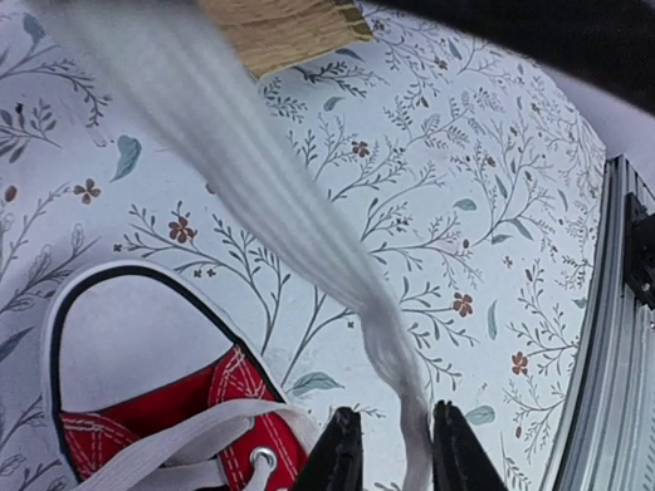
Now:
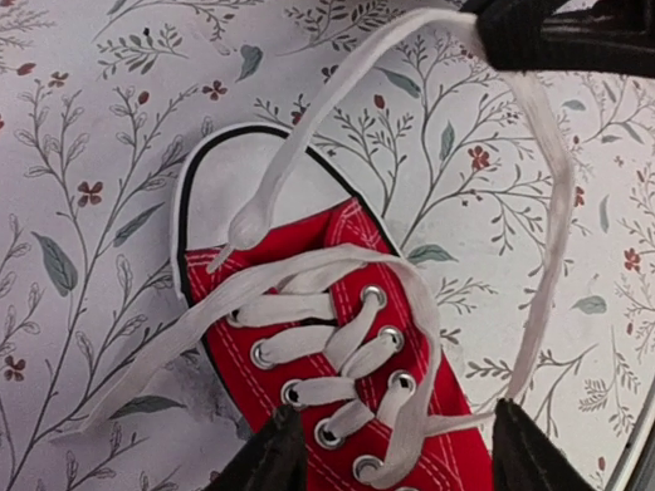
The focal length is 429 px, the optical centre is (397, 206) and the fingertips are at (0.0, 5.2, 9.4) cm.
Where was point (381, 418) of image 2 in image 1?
out of view
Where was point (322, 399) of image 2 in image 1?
out of view
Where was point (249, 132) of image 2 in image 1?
[121, 274]
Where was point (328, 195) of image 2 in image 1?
[209, 347]
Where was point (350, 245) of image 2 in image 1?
[234, 401]
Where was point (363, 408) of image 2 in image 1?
out of view
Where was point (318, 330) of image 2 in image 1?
out of view
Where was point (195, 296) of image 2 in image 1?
[77, 461]
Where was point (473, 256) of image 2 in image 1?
[359, 381]
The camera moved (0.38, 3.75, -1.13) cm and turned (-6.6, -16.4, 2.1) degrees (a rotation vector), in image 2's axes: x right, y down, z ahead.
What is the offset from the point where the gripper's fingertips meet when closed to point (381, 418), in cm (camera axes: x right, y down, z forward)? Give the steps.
In image 1: out of view, so can't triangulate
Estimated depth ≈ 11.9 cm
Right of the camera ≈ -0.5 cm
Down from the camera ≈ 6.4 cm
From the fingertips = (right, down, depth) - fingertips = (-0.5, 6.4, 11.9) - (0.0, 5.2, 9.4) = (-0.5, 1.2, 2.5) cm
Between the fingers? no
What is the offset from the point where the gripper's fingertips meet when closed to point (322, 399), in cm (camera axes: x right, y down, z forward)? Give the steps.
In image 1: out of view, so can't triangulate
Estimated depth ≈ 11.8 cm
Right of the camera ≈ -2.2 cm
Down from the camera ≈ 5.8 cm
From the fingertips = (right, down, depth) - fingertips = (-2.2, 5.8, 11.8) - (0.0, 5.2, 9.4) = (-2.2, 0.6, 2.4) cm
Between the fingers? no
